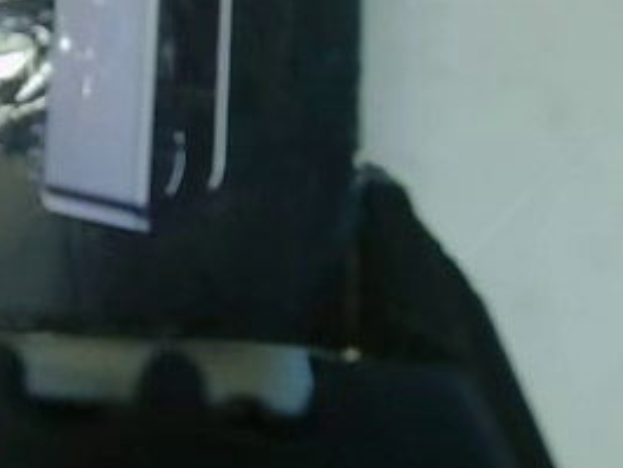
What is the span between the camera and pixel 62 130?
3.40 inches

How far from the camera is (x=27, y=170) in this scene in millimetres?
84

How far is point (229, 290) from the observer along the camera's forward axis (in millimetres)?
87

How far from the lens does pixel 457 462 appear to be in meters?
0.06

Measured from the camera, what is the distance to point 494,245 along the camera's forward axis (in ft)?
0.46

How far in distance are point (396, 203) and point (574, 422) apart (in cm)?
6.1

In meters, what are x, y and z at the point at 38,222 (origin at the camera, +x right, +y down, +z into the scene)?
(-0.034, -0.001, 0.083)

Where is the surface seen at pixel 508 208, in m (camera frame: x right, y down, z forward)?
(0.035, -0.005, 0.144)

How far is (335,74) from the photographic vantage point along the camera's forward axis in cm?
9.9

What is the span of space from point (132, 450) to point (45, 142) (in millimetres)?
50

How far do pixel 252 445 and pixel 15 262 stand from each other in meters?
0.04

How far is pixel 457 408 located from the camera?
0.205ft

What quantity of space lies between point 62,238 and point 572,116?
0.366 feet

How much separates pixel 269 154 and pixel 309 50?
16 millimetres

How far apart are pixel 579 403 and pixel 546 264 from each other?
0.98 inches

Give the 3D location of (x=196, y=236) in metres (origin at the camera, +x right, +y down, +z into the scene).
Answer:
(-0.014, 0.000, 0.088)

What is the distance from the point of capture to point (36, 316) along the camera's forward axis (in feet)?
0.26

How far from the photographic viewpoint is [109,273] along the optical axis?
0.275ft
